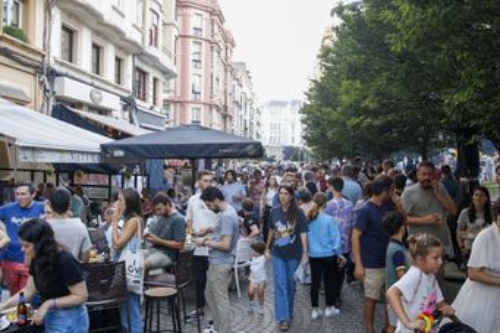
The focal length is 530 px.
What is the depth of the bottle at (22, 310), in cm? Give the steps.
Edge pixels: (21, 291), (22, 325)
Actual span ~ 27.6 cm
Span in pixels = sqrt((22 - 21)**2 + (325 - 291)**2) = 34 px
Distance = focal length * actual span / span in pixels = 530 * 27.6 / 34 = 430.2 cm
